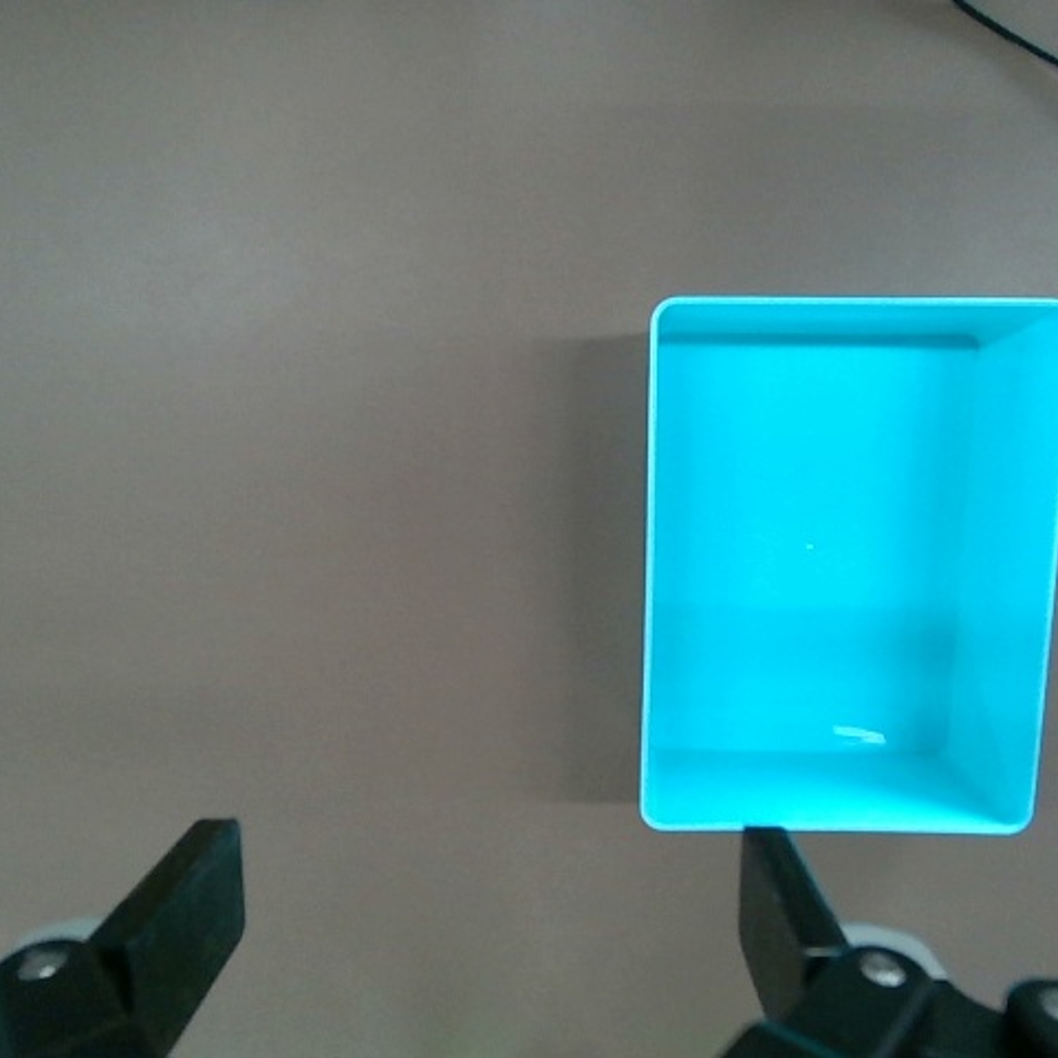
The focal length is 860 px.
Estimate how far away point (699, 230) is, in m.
0.569
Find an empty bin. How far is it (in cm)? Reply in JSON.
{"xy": [847, 563], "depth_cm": 59.8}
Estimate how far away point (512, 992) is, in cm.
64.8
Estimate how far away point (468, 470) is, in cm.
59.4
